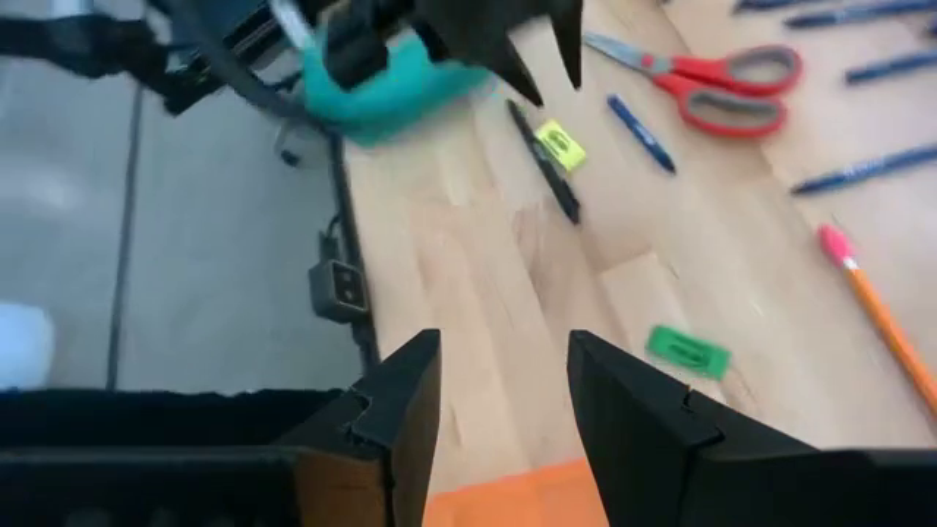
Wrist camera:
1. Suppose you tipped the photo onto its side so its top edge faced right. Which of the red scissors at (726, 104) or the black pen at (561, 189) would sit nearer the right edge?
the red scissors
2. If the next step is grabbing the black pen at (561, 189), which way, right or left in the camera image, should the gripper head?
right
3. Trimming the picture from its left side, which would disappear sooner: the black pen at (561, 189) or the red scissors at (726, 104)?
the black pen
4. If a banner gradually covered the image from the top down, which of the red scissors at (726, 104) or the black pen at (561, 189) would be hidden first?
the red scissors
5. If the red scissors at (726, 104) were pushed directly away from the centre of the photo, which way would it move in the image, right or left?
right
